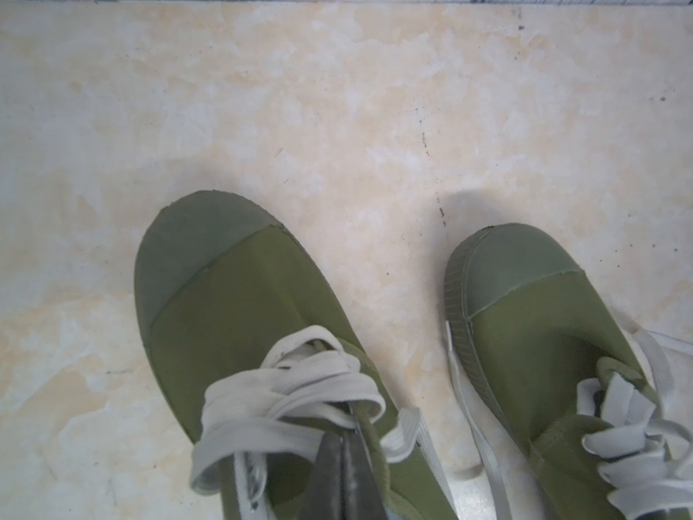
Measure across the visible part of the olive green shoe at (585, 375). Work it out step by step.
Actual span ≈ 9.2 cm
Edges: (505, 428), (630, 347)
Apparent span = √((630 - 505)² + (428 - 347)²) = 149 px
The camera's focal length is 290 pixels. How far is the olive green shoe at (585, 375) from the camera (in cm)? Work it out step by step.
Distance from the camera = focal length × actual span / apparent span = 290 × 9.2 / 149 = 17.9 cm
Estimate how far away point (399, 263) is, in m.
0.20
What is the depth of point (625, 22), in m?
0.26
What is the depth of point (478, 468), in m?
0.20
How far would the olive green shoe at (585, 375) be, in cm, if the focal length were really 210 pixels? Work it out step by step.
Distance from the camera = focal length × actual span / apparent span = 210 × 9.2 / 149 = 13.0 cm
